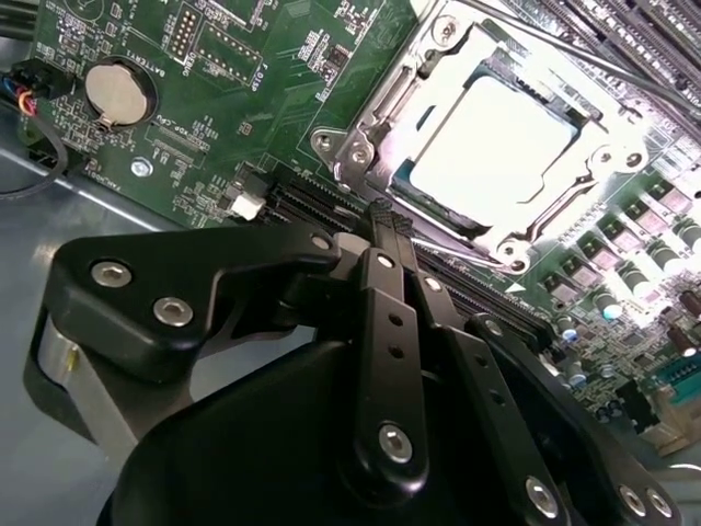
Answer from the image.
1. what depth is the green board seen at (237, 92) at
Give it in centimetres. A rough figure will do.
15
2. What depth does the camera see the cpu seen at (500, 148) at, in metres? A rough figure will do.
0.14
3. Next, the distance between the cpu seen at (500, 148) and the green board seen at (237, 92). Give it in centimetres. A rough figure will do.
9
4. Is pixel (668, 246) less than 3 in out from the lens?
no
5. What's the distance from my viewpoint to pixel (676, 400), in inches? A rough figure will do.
8
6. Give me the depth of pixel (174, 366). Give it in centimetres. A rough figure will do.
7
